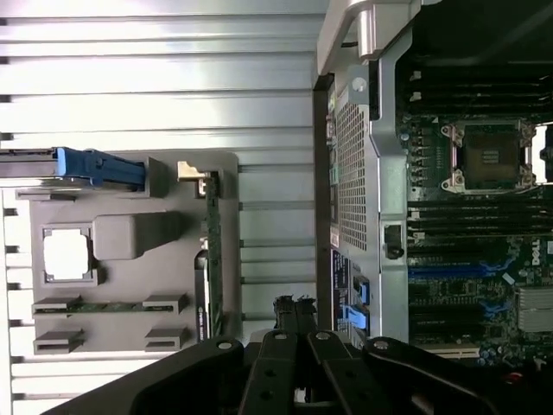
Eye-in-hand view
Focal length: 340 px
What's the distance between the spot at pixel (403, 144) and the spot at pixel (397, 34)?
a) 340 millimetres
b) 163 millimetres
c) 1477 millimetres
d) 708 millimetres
b
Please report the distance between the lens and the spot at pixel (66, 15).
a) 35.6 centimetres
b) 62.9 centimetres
a
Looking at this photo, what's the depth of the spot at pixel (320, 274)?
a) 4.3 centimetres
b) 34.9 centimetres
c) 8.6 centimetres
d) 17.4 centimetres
b
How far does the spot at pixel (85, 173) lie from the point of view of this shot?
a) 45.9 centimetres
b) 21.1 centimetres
b
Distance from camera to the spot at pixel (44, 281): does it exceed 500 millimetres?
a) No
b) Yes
a
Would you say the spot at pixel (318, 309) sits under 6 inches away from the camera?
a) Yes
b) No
b
